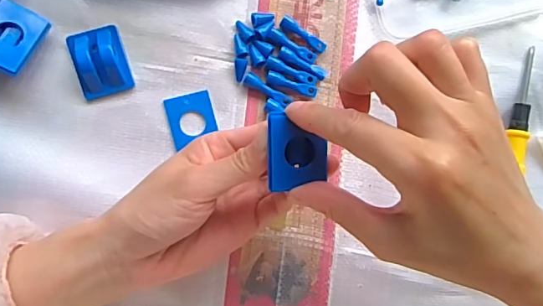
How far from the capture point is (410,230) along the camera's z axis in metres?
0.231

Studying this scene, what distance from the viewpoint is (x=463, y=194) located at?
20.8 cm

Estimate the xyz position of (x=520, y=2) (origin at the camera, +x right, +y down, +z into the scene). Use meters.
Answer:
(0.193, -0.116, 0.365)

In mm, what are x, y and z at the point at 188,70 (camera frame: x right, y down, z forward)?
(-58, -58, 344)

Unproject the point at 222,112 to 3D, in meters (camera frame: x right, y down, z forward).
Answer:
(-0.034, -0.029, 0.347)

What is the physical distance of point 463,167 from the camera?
207 mm

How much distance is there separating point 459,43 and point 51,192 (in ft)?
0.890

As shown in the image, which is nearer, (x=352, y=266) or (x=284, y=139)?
(x=284, y=139)

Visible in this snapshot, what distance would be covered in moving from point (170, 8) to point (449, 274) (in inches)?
9.85

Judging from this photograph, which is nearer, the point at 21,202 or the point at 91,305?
the point at 91,305

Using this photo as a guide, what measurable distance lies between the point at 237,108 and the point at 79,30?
0.118 metres

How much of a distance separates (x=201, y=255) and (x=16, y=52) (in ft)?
0.577

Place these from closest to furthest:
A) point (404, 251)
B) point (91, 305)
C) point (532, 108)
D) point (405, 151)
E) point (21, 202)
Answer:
point (405, 151)
point (404, 251)
point (91, 305)
point (21, 202)
point (532, 108)

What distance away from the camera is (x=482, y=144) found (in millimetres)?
216

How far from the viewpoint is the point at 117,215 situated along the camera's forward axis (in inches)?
11.12

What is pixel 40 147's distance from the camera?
0.333 meters

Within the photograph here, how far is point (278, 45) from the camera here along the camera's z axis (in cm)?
34.4

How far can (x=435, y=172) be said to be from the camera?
0.661 feet

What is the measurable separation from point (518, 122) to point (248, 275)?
0.761ft

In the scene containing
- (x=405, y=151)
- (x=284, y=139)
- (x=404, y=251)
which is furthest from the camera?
(x=284, y=139)

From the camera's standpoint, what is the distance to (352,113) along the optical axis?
0.747 feet

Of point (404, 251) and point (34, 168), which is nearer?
point (404, 251)

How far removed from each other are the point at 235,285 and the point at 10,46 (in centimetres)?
21.7
